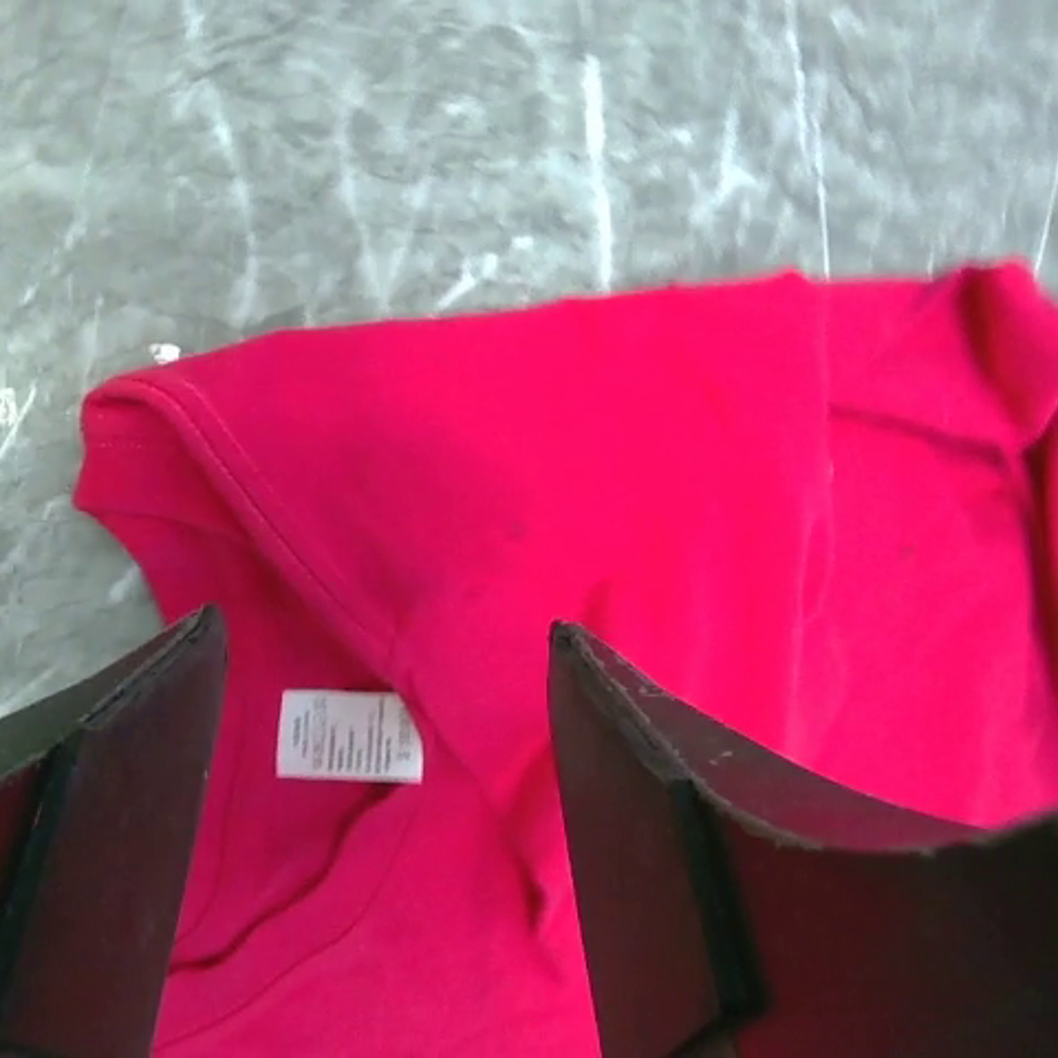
[request] With the gripper camera fixed, should the cloth located at (735,479) be shifted right or left to centre it horizontally?
[reply] left
[request] To get the cloth located at (735,479) onto the label, is the required image direction down or up?
[reply] down
[request] If the cloth located at (735,479) stays put, which way does the label go to reach it, right or left?
[reply] right
[request] Quick check: is the label too wide for fingers that open to 5.5 centimeters?
[reply] No
